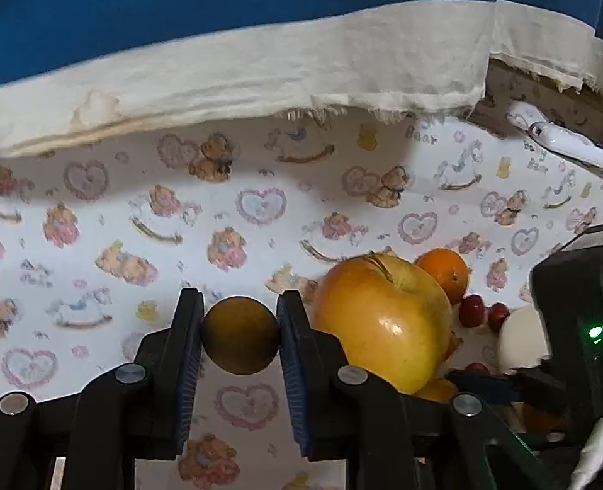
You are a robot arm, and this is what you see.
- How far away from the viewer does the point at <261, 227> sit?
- 29.2 cm
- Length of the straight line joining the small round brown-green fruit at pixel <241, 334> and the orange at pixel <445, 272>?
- 23.1 cm
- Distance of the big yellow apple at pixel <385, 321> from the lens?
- 19.4 cm
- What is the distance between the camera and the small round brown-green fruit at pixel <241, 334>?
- 10.9 cm
